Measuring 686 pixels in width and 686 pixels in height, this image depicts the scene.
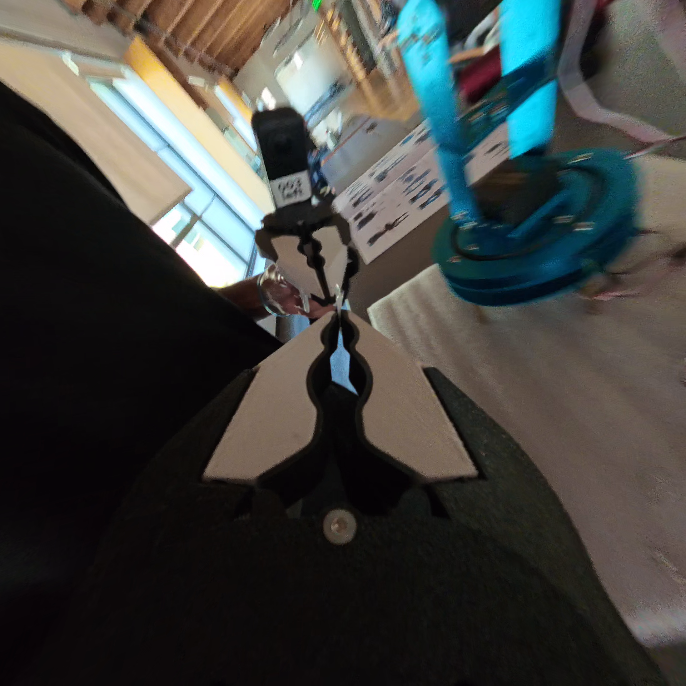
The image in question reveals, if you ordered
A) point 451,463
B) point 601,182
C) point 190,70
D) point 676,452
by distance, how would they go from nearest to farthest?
point 451,463
point 676,452
point 601,182
point 190,70

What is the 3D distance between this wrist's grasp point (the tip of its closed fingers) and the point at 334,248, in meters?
0.11

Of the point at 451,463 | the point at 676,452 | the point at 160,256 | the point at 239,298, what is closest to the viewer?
the point at 451,463

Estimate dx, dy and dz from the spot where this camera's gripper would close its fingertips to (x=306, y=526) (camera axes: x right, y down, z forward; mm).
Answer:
(-6, 48, -101)

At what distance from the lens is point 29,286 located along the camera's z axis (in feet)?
0.61

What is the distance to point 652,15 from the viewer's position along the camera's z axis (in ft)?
1.21

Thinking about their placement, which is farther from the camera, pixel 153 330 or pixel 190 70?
pixel 190 70

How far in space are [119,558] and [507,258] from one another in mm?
214

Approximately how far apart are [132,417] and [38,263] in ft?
0.40

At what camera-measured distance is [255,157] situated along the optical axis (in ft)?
16.15

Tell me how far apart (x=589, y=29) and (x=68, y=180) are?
592 millimetres

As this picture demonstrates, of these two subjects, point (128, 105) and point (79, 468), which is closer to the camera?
point (79, 468)

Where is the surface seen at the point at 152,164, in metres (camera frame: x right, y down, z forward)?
(-1.879, -1.759, 2.843)

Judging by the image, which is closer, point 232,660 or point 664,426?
point 232,660

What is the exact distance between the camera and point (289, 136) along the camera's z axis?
250 mm

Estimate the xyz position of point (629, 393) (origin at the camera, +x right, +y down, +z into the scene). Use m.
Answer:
(0.163, 0.029, 0.163)

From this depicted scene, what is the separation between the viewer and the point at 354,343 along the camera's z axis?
0.11m

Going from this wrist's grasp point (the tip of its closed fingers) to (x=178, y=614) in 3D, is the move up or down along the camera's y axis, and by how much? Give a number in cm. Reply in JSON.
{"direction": "down", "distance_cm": 5.5}

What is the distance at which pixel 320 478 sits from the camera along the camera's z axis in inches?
3.02

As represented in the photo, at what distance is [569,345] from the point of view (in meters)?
0.20

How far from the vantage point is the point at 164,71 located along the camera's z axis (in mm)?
3541

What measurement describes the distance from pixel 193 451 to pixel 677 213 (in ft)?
1.07

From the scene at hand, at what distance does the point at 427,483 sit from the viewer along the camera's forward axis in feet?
0.20

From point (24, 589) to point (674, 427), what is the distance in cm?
33.6

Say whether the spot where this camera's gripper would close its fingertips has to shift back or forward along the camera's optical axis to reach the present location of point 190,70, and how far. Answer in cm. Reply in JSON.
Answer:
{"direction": "forward", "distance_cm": 463.7}

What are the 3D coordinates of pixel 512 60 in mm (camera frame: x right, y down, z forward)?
(92, -153, 156)

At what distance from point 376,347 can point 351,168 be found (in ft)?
9.36
